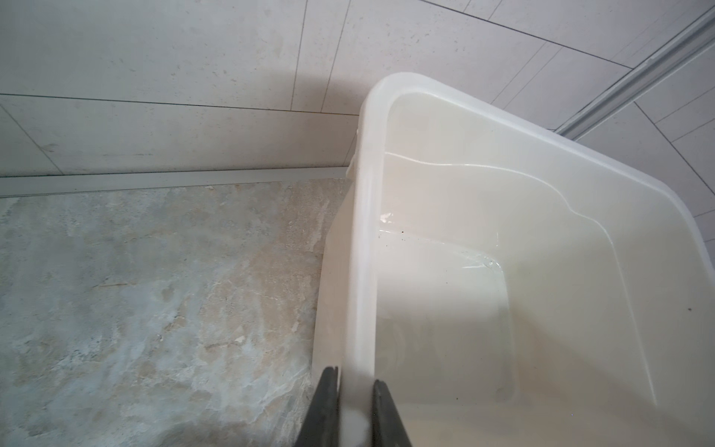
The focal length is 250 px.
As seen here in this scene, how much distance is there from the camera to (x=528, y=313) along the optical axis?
0.319 meters

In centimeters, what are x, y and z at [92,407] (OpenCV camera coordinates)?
(-19.4, 12.3, 18.8)

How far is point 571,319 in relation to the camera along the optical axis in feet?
0.916

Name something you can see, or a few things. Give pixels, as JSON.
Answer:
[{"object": "storage box", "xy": [364, 232]}]

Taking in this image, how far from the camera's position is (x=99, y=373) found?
197 mm

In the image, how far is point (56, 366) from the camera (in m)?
0.190

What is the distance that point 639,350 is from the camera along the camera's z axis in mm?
230

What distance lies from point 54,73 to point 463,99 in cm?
30.1

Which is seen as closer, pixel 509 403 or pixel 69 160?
pixel 69 160

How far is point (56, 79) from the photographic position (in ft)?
0.640

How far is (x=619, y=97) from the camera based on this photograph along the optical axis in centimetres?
41.6

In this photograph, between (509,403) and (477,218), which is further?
(509,403)

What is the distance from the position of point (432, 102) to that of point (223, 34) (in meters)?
0.178

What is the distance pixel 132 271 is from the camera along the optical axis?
230mm

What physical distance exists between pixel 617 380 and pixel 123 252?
485mm

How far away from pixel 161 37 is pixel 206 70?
0.034 meters

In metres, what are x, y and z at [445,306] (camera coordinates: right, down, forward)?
(0.117, 0.081, 0.298)

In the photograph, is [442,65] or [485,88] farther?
[485,88]
